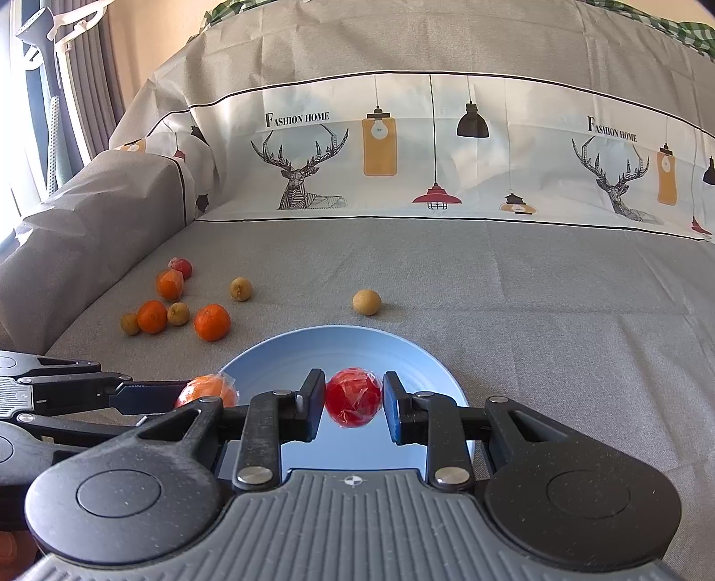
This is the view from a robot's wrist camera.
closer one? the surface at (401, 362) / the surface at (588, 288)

The surface at (401, 362).

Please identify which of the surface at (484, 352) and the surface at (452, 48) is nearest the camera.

The surface at (484, 352).

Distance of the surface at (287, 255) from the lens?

444 millimeters.

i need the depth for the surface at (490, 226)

454 millimeters.

